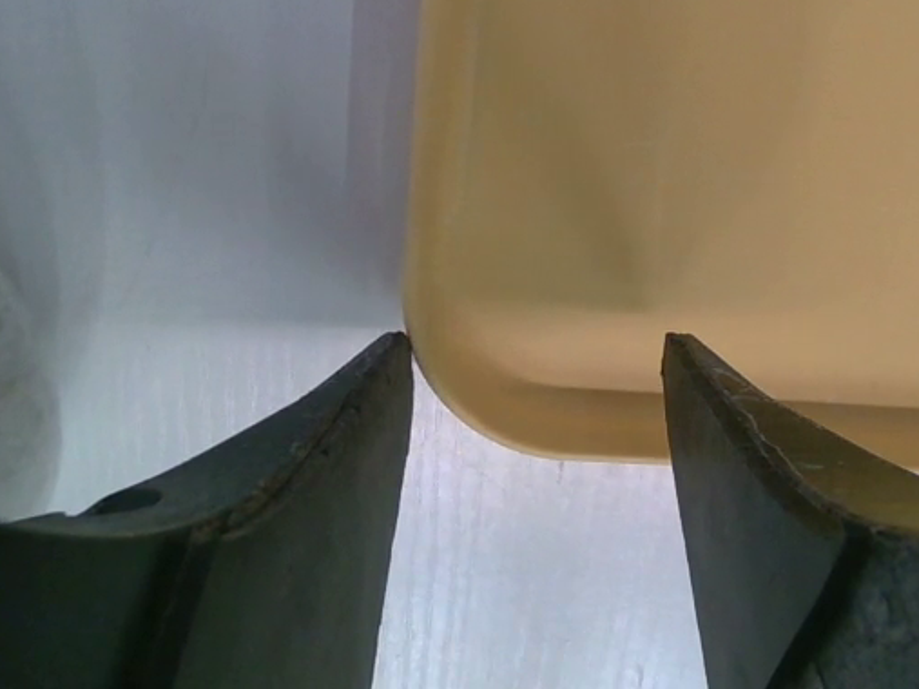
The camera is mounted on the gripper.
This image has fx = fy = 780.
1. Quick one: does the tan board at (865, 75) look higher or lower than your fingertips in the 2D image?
higher
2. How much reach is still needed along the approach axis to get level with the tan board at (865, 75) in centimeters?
4.3
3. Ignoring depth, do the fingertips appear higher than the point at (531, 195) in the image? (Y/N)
N
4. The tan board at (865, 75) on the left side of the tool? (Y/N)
N
